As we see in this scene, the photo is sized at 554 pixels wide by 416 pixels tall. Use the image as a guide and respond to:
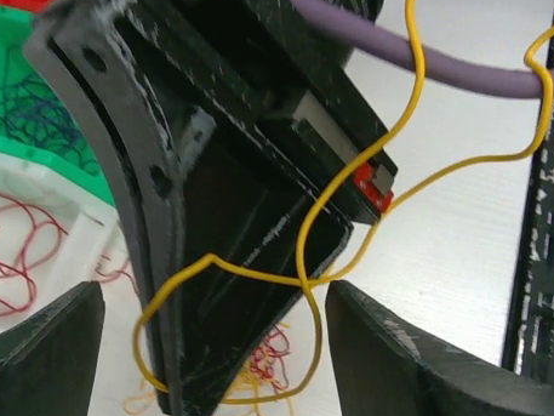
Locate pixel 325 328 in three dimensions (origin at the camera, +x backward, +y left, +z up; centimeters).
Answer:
(-37.3, -3.3, -8.5)

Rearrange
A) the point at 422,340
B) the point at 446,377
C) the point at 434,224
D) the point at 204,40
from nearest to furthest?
the point at 446,377 → the point at 422,340 → the point at 204,40 → the point at 434,224

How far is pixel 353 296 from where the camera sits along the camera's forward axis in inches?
5.03

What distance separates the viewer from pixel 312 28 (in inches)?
5.39

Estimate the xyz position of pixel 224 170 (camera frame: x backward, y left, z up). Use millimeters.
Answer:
(-144, 15, 10)

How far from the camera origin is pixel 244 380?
35.9cm

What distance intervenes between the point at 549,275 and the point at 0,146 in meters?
0.398

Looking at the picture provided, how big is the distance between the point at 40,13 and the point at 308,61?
0.074 meters

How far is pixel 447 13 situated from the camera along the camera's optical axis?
485mm

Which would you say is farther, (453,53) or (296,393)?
(453,53)

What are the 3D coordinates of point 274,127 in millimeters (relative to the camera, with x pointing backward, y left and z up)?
(-136, 1, 20)

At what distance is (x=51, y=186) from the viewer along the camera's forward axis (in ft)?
1.145

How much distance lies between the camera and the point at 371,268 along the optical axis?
39.3 cm

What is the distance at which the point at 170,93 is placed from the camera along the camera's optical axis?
0.126m

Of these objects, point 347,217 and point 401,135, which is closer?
point 347,217

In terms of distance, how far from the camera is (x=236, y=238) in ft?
0.495

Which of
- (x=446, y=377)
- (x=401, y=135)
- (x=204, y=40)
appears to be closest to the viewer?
(x=446, y=377)

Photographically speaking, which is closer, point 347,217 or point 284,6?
point 284,6

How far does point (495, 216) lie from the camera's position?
408 millimetres

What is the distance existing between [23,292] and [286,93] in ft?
1.099

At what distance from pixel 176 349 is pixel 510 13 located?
1.500 ft

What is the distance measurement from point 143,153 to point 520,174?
364 millimetres

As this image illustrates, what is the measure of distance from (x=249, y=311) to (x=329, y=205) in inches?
1.58
